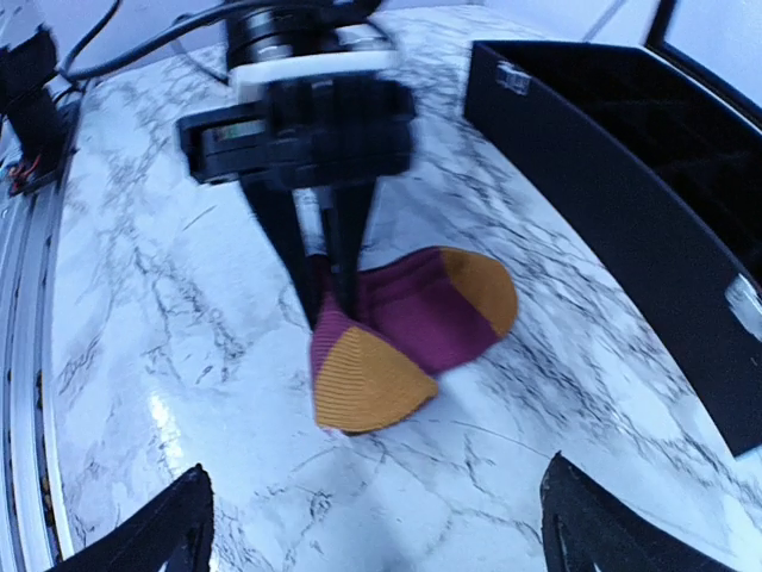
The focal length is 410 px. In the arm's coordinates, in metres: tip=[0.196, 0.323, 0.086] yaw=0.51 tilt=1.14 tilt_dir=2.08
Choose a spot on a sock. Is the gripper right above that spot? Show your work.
Sock: pixel (369, 387)
Where the gripper would land: (372, 523)
Gap right in the picture ≈ -0.002 m
Gap up in the picture ≈ 0.048 m
Picture right, in the arm's axes = (cos(yaw), sin(yaw)) = (cos(0.51), sin(0.51)) = (0.873, 0.488)
Picture up, in the arm's axes = (-sin(yaw), cos(yaw)) = (-0.488, 0.873)
Move = gap right · picture right + gap up · picture up = -0.002 · (0.873, 0.488) + 0.048 · (-0.488, 0.873) = (-0.025, 0.041) m
New position = tip + move = (0.196, 0.323) + (-0.025, 0.041) = (0.171, 0.364) m
Distance to move = √((-0.025)² + 0.041²) = 0.048 m
Lined up (within 0.02 m)? 0.048 ≥ 0.02, so no
